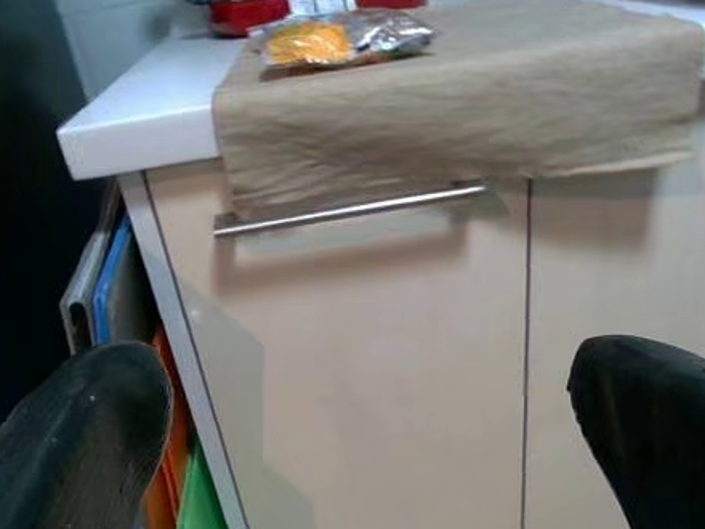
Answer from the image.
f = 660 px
Quick one: depth of point [529, 103] in cm? Reply in plain English.
=> The estimated depth of point [529, 103] from the camera is 45.5cm.
farther from camera: point [326, 464] or point [542, 45]? Reply in plain English.
=> For point [326, 464] versus point [542, 45], the deeper object is point [326, 464].
Report the depth value at point [656, 177]. I need it in cm. Reply in plain English.
=> The distance from the camera to point [656, 177] is 51.8cm.
